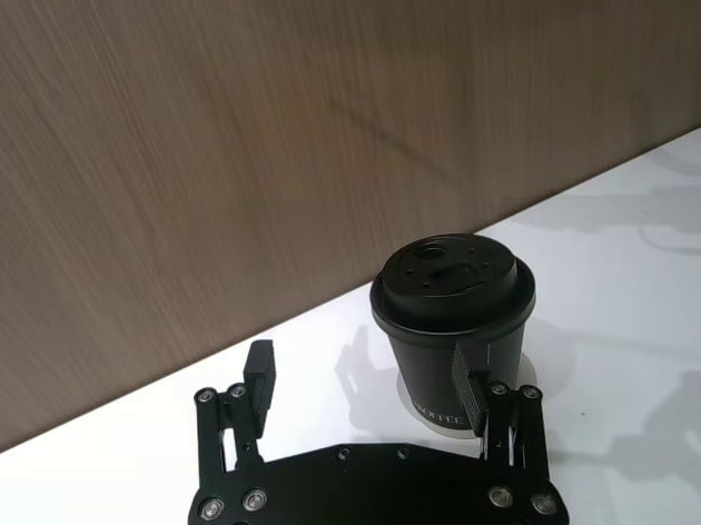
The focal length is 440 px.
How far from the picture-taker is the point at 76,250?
310 mm

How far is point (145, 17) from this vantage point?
277mm

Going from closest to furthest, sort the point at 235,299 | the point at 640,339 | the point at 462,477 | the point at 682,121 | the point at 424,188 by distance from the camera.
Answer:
the point at 462,477, the point at 640,339, the point at 235,299, the point at 424,188, the point at 682,121

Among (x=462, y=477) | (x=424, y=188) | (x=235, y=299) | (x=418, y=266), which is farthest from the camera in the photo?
(x=424, y=188)

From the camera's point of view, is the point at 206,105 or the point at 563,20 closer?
the point at 206,105

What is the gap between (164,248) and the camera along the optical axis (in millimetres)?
337

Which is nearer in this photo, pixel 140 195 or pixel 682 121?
pixel 140 195

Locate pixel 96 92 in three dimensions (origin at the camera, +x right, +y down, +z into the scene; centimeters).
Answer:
(-16.5, -11.0, 28.1)

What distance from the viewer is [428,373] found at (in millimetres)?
231

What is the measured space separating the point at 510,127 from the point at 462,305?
0.307 metres

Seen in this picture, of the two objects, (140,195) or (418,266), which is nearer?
(418,266)

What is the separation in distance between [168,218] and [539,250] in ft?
1.090

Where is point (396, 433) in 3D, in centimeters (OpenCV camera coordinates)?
(3.0, 11.0, 28.1)

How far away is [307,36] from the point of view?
1.070 feet

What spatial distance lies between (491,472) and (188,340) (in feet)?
1.029

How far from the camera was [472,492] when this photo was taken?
0.110 m

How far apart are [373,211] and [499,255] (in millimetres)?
192

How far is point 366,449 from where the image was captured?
0.125 metres

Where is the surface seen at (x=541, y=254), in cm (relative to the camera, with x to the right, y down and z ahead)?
(18.1, -0.8, 41.6)

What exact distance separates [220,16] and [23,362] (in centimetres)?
28.9

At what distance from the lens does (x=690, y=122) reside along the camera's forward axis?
0.591 m

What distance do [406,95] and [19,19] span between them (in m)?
0.274

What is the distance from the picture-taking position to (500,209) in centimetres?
48.9
